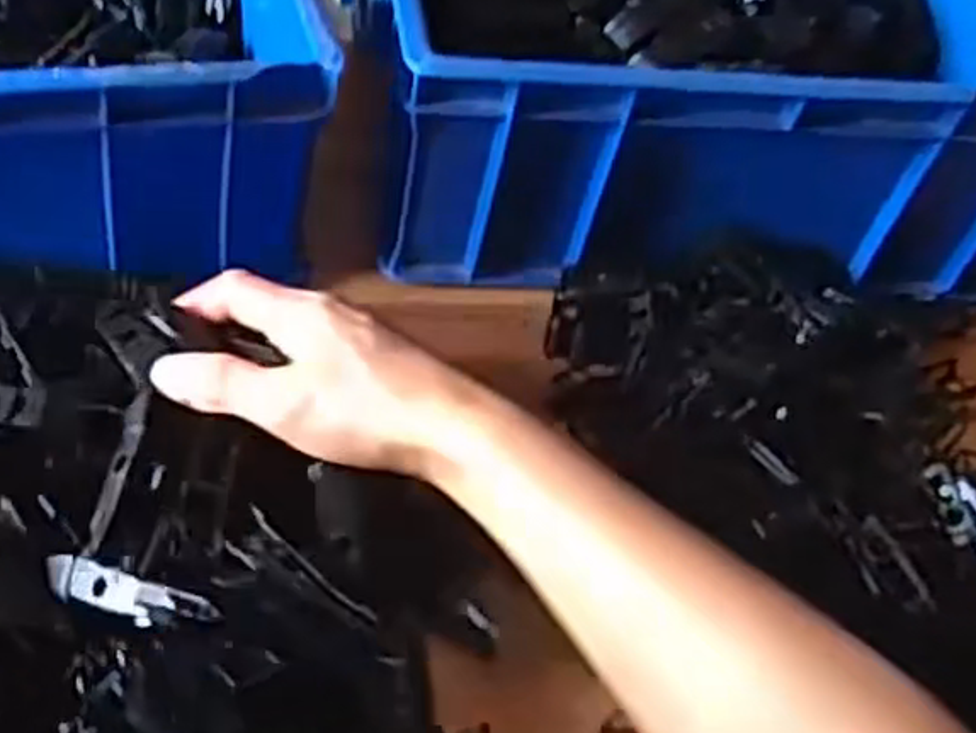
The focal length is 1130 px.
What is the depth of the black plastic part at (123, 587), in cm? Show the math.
Edge pixels: (46, 564), (216, 621)
True span ≈ 5.8 cm
Span in pixels = √((216 - 46)² + (621 - 564)²) = 179 px
Distance from the camera = focal length × true span / span in pixels = 1130 × 5.8 / 179 = 36.6 cm
